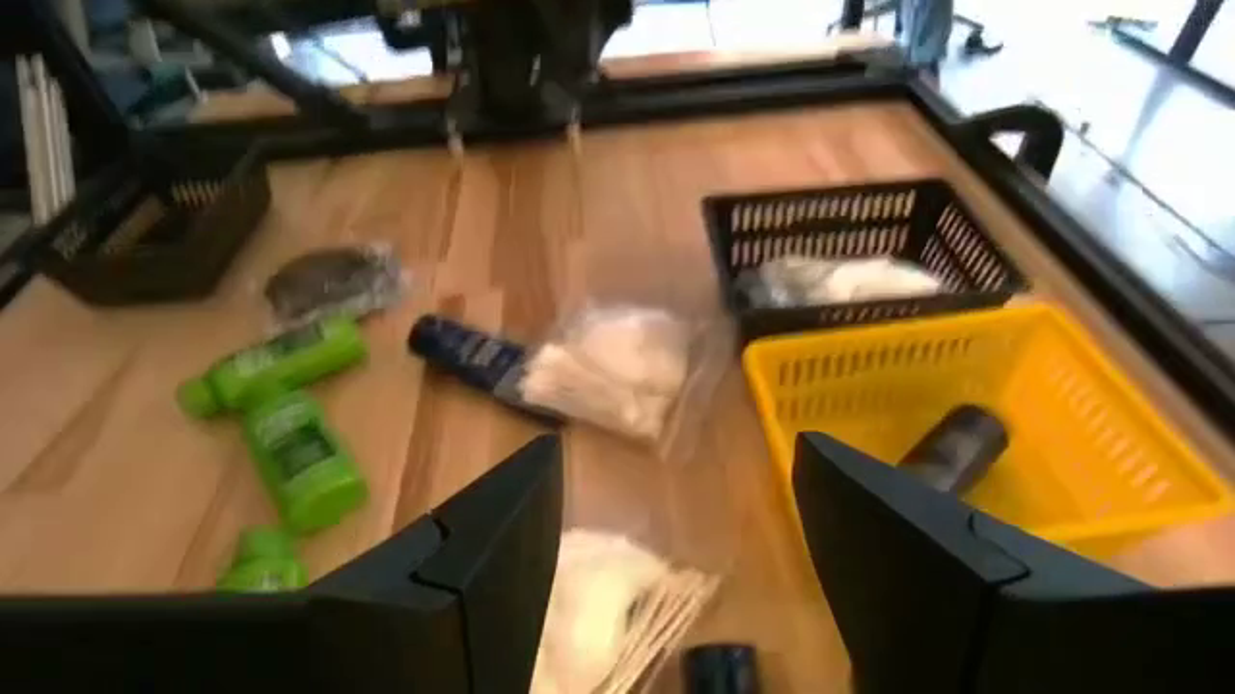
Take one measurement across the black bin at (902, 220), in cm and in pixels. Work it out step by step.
True size ≈ 15.4 cm
Opposite edges: (719, 271), (982, 231)
Size in the image = √((982 - 719)² + (271 - 231)²) = 266 px
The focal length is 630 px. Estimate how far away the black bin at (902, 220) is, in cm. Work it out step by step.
Depth = focal length × true size / size in the image = 630 × 15.4 / 266 = 36.5 cm
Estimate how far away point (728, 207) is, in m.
0.392
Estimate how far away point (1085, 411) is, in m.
0.273
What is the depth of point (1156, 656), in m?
0.042
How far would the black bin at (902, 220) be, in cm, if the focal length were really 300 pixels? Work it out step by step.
Depth = focal length × true size / size in the image = 300 × 15.4 / 266 = 17.4 cm
